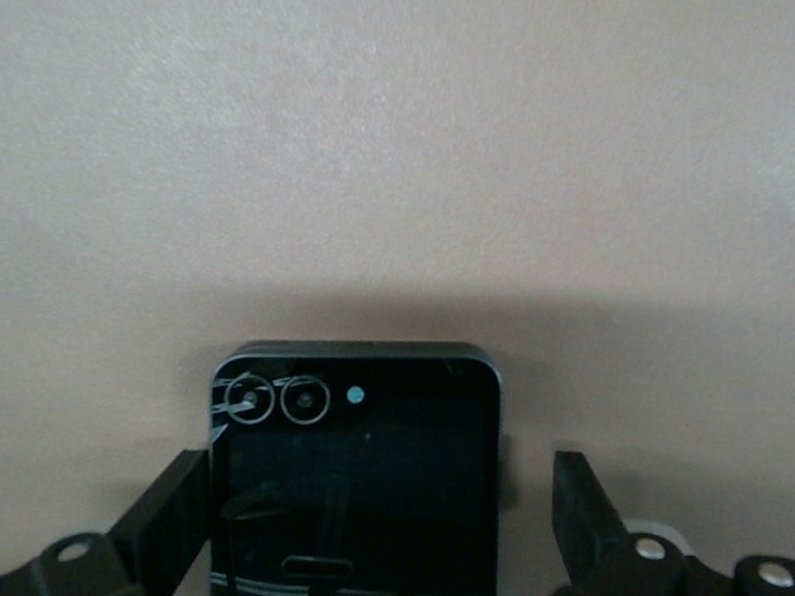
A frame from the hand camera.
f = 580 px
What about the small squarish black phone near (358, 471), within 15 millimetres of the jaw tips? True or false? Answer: false
